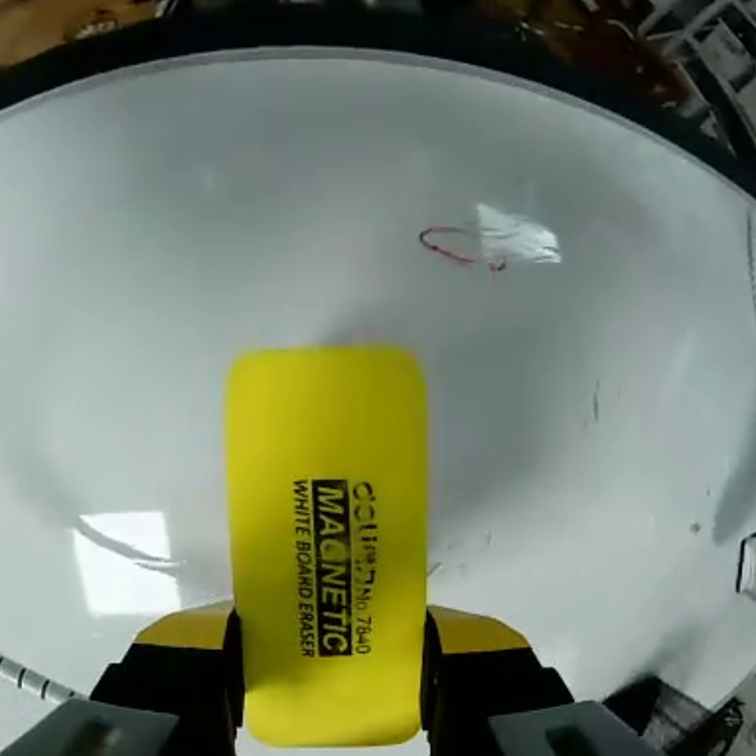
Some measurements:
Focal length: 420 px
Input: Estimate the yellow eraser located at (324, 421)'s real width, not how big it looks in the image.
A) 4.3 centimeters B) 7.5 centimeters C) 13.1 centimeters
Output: A)
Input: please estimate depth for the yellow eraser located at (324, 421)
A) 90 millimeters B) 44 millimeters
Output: A)
